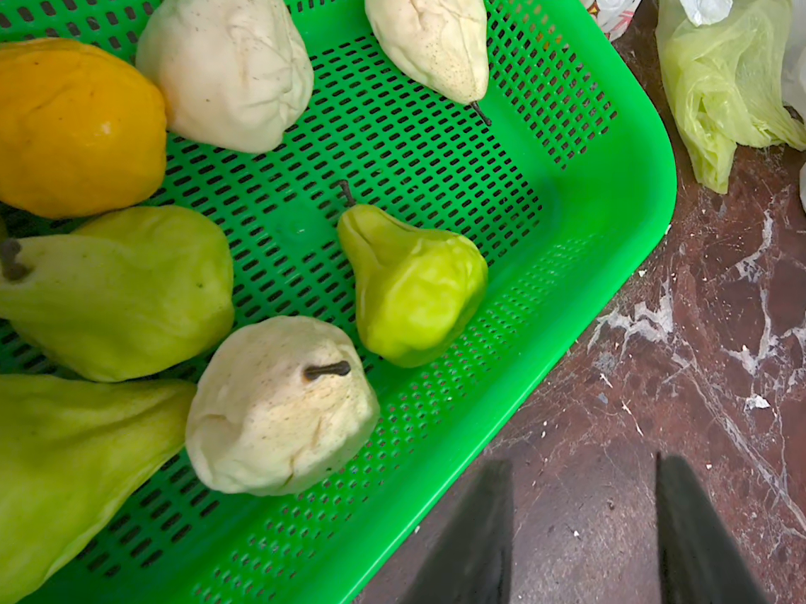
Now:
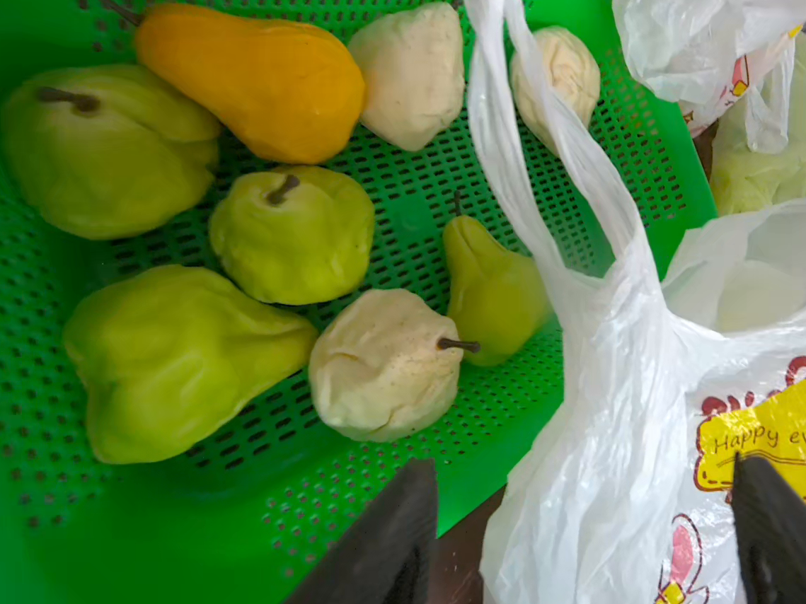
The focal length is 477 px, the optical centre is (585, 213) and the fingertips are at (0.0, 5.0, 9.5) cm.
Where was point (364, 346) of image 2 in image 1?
[223, 402]
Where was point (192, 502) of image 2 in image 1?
out of view
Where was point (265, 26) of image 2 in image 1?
out of view
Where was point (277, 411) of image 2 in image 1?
[189, 486]
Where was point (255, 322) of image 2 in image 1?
[97, 411]
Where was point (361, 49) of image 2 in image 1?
[147, 50]
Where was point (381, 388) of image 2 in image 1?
[251, 446]
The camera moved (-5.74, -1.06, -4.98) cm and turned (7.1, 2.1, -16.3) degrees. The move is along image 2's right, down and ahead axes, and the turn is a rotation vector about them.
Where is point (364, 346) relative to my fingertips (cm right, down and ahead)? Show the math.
Same point in image 1: (223, 402)
Lens distortion: small
Without the rotation = (223, 402) rotated by (-7.1, -2.1, 16.3) degrees = (126, 357)
Shift in x = 126 - 364 = -238 px
Pixels from centre = 126 - 585 = -459 px
Depth = (focal length × move right - pixels from centre × move ahead) / shift = (477 × (-5.74) - (-459) × (-4.98)) / (-238) = (-2737.98 - 2285.82) / (-238) = -5023.8 / (-238) = 21.1 cm
Right of the camera ≈ -9.8 cm
Down from the camera ≈ 5.5 cm
From the fingertips = (right, down, depth) - fingertips = (-9.8, 5.5, 21.1) - (0.0, 5.0, 9.5) = (-9.8, 0.5, 11.6) cm
Would closing now pinch that exact spot? no
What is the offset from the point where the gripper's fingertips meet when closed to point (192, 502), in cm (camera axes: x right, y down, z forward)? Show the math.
Same point in image 1: out of view, so can't triangulate
Estimated depth ≈ 21.5 cm
Right of the camera ≈ -17.8 cm
Down from the camera ≈ 12.2 cm
From the fingertips = (right, down, depth) - fingertips = (-17.8, 12.2, 21.5) - (0.0, 5.0, 9.5) = (-17.8, 7.2, 12.0) cm
Would closing now pinch that exact spot? no
